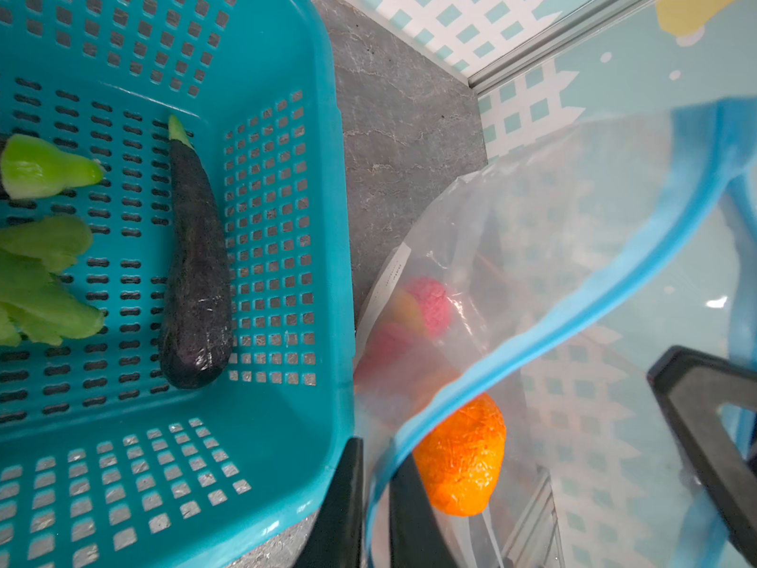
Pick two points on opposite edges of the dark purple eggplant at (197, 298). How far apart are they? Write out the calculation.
Physical size ≈ 12.9 cm
Edge pixels: (194, 388), (203, 169)
Apparent size = √((203 - 194)² + (388 - 169)²) = 219 px
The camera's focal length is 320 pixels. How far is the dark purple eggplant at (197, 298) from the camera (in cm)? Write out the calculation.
Depth = focal length × physical size / apparent size = 320 × 12.9 / 219 = 18.8 cm
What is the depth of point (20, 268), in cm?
14.9
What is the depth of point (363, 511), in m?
0.070
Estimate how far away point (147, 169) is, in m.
0.207
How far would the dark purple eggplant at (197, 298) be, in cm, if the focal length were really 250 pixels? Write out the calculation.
Depth = focal length × physical size / apparent size = 250 × 12.9 / 219 = 14.7 cm
